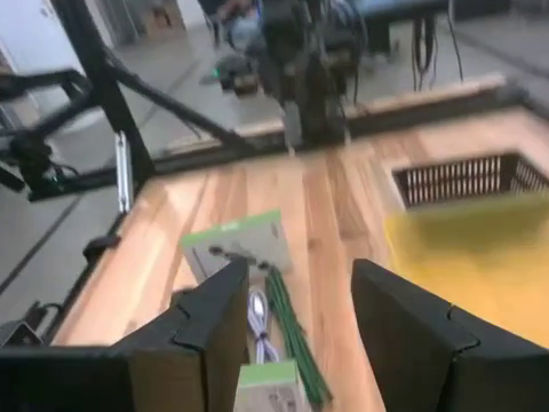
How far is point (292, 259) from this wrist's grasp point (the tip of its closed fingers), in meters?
0.367

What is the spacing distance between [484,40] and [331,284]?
404.1cm

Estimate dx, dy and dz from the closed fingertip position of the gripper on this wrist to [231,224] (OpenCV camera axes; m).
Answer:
(-0.056, 0.002, 0.304)

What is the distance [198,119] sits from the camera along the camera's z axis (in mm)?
698

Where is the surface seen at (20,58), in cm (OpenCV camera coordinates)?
(-217.1, -125.3, 309.4)

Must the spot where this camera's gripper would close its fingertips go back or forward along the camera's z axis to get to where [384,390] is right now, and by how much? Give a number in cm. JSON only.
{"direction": "back", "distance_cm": 2.4}

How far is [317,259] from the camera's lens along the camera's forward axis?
463 mm

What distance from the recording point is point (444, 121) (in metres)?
0.690

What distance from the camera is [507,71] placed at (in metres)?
2.794

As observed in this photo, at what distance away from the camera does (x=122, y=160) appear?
0.708 meters

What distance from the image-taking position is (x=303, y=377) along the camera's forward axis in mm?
324

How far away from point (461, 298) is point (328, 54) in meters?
0.358

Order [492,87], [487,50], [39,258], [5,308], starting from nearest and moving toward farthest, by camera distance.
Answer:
1. [492,87]
2. [5,308]
3. [39,258]
4. [487,50]

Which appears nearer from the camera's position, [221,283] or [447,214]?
[221,283]

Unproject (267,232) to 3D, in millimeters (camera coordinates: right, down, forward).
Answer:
(-9, 30, 417)

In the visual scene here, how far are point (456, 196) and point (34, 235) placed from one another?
101.22 inches

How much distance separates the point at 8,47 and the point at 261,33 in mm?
3523

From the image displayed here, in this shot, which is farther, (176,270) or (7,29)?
(7,29)

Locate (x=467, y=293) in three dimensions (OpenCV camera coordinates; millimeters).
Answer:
(193, 88, 374)

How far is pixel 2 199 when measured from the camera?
2966 millimetres

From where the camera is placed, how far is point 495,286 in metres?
0.373

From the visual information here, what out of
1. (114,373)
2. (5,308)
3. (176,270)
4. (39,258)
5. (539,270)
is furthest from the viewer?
(39,258)

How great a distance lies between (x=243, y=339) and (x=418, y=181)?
45.3cm

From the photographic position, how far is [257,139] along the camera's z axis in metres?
0.759

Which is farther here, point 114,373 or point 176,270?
point 176,270

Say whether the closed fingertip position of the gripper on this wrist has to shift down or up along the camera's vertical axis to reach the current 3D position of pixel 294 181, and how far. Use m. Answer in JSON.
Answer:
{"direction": "up", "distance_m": 0.061}

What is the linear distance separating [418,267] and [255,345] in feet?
0.649
